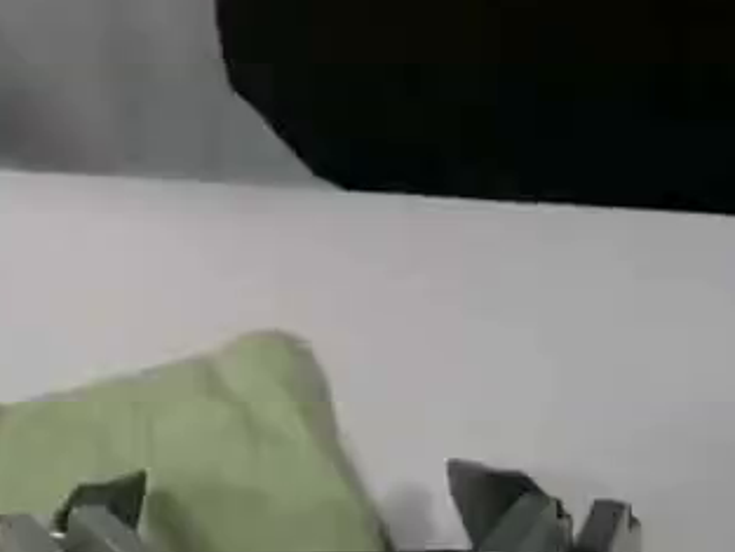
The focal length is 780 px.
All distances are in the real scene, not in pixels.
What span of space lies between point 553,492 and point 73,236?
226 mm

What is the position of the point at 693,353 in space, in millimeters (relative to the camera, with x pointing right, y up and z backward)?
(115, -28, -289)

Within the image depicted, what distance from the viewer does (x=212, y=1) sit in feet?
5.14

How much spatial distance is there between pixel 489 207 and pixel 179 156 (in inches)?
59.20

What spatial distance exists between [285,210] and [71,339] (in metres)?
0.12

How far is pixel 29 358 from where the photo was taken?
0.881 ft

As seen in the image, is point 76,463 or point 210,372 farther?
point 210,372

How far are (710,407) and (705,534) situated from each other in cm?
5.4

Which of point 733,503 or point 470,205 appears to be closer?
point 733,503

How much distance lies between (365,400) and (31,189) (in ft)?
0.70

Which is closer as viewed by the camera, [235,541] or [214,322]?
[235,541]

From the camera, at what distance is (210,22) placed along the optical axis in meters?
1.59

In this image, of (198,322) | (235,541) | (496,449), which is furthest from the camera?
(198,322)

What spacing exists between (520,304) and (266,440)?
0.12m

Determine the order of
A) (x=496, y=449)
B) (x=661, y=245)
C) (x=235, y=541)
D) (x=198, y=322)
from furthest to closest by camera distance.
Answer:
(x=661, y=245), (x=198, y=322), (x=496, y=449), (x=235, y=541)

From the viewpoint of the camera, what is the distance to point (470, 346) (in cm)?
28.6

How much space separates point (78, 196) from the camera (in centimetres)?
36.5

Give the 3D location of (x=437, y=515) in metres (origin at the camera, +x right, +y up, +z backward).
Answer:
(0.020, -0.069, -0.223)

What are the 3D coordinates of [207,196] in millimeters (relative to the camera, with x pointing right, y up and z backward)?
(-76, 38, -366)

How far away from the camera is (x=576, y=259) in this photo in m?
0.33

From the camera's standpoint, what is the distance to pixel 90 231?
339mm

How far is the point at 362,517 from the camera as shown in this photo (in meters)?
0.22

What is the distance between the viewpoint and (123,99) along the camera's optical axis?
169.8 centimetres
